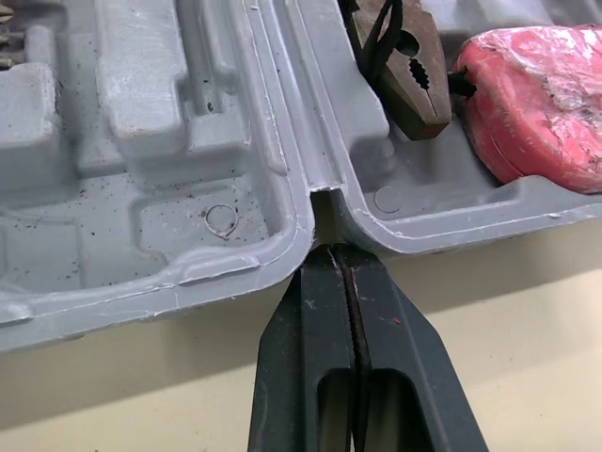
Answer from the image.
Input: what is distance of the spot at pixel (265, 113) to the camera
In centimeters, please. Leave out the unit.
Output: 8.7
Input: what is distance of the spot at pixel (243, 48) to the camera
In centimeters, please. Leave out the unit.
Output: 9.3
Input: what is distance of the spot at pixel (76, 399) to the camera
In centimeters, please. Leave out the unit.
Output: 7.9
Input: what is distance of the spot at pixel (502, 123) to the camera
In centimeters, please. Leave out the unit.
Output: 10.1
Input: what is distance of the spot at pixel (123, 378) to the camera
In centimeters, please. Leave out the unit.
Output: 8.2
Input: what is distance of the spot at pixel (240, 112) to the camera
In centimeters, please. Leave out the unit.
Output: 9.2
